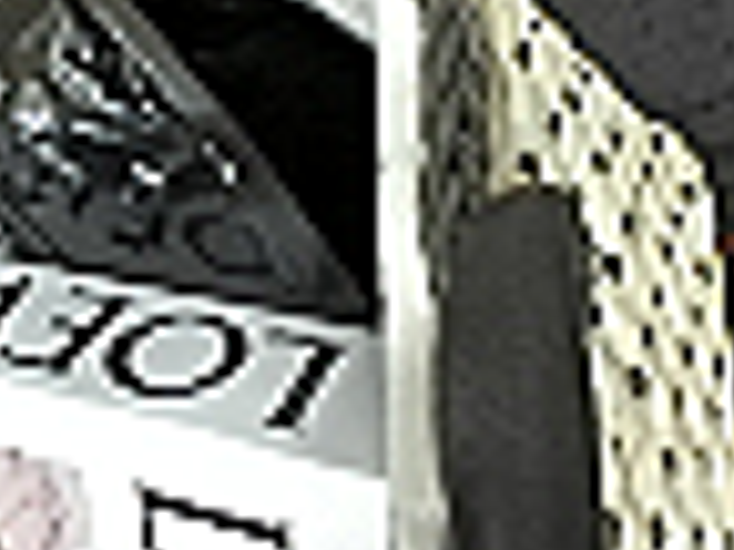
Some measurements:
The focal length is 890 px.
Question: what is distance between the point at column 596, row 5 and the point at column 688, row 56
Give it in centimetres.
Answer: roughly 5.4 centimetres

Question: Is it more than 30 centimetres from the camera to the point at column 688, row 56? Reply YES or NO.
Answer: YES.

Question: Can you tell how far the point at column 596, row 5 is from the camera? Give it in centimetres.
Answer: About 44.9 centimetres from the camera.

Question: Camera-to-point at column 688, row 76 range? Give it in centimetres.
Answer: Around 42.7 centimetres.

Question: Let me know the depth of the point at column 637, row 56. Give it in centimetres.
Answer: I'd say 43.9 centimetres.

